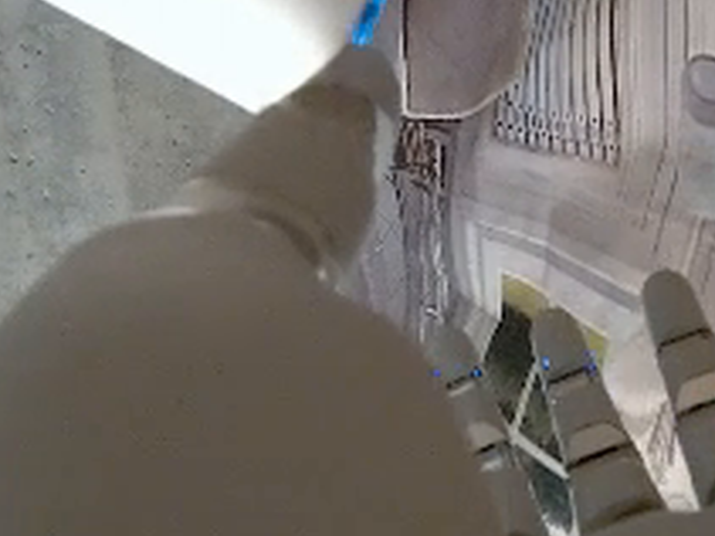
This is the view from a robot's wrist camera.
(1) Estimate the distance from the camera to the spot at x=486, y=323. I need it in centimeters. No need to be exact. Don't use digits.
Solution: seventy-five centimetres
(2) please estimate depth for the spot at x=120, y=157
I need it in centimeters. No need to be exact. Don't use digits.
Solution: ninety-two centimetres
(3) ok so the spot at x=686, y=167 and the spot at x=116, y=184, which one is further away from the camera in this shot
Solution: the spot at x=116, y=184
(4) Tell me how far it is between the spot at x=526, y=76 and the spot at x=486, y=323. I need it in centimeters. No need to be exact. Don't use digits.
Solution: twenty-three centimetres
